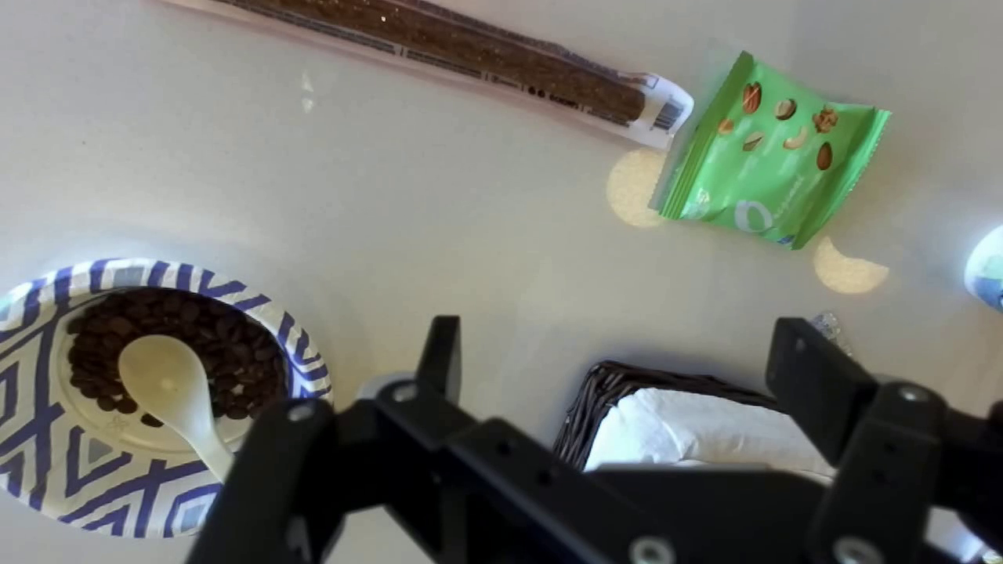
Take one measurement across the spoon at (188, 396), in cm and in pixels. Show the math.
True size ≈ 3.3 cm
Opposite edges: (164, 424), (206, 378)
Size in pixels = √((206 - 164)² + (424 - 378)²) = 62 px
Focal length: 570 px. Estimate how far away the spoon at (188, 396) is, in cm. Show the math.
Distance from the camera = focal length × true size / size in pixels = 570 × 3.3 / 62 = 30.3 cm
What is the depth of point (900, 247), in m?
0.374
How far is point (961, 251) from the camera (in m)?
0.388
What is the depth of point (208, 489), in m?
0.303
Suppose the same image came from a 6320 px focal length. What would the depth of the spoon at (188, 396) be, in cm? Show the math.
Distance from the camera = focal length × true size / size in pixels = 6320 × 3.3 / 62 = 336.4 cm
